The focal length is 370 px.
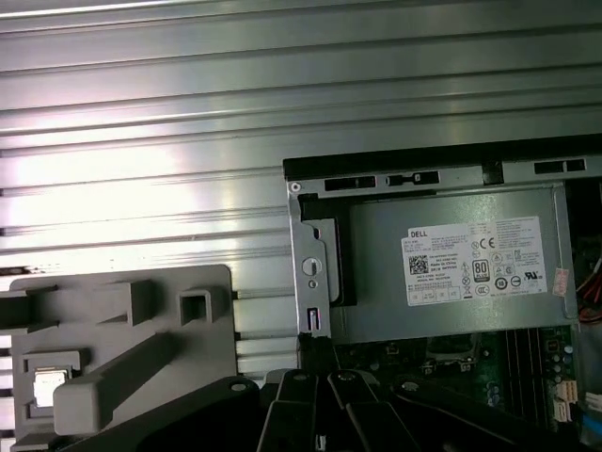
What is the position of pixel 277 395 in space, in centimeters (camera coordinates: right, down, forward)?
(-0.6, 4.7, 10.7)

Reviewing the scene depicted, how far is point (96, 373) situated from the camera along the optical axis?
240 millimetres

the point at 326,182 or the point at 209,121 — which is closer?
the point at 326,182

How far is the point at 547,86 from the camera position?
36.4 cm

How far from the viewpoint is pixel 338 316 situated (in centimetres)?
20.4

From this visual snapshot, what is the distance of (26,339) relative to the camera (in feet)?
1.18

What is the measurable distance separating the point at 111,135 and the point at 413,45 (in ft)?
1.03

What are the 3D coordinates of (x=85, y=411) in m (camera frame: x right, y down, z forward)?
(-0.126, 0.105, 0.217)

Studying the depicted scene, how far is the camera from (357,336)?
20.4cm

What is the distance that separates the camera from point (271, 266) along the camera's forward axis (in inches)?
14.33

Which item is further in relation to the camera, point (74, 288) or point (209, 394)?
point (74, 288)

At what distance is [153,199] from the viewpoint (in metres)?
0.37

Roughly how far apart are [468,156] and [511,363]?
0.24 m

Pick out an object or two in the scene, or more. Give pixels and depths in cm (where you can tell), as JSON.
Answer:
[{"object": "grey fixture", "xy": [122, 311]}, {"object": "ribbed metal tabletop", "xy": [142, 113], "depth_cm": 37.2}, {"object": "cpu", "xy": [47, 388]}]

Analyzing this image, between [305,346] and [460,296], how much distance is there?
0.327 feet

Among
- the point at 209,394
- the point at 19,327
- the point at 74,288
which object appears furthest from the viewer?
the point at 74,288

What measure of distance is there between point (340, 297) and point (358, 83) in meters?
0.25

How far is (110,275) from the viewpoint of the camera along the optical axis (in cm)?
36.2
